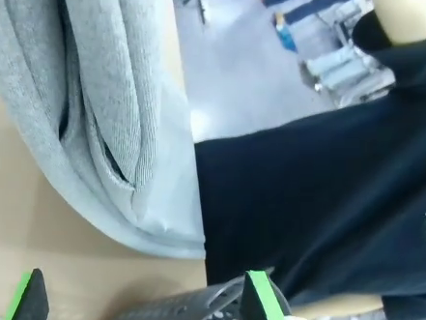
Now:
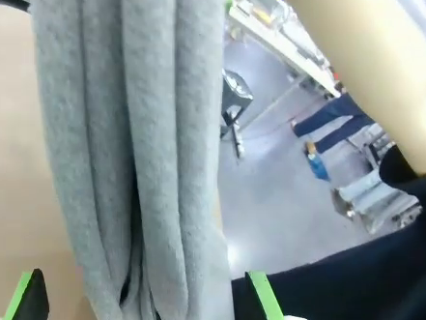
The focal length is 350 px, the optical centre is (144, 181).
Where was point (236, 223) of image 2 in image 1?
[200, 89]
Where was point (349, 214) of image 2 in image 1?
[316, 87]
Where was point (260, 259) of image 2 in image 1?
[224, 127]
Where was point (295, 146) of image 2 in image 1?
[262, 16]
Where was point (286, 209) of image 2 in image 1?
[252, 77]
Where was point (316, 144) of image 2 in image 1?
[285, 15]
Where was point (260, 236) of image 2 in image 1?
[225, 103]
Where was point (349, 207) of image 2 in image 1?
[316, 80]
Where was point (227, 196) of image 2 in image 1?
[191, 62]
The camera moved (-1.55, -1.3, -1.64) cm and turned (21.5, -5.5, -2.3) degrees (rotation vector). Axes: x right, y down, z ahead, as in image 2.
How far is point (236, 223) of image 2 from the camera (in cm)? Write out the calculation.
Match in image 1: (200, 89)
Lens distortion: small
Without the rotation = (200, 89) rotated by (-21.5, 5.5, 2.3) degrees = (235, 225)
Shift in y = 225 − 223 = 2 px, too small to triangulate
Depth ≈ 209.8 cm
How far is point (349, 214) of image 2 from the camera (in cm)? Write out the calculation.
Match in image 1: (316, 87)
Lens distortion: too large to triangulate
Depth ≈ 304.3 cm
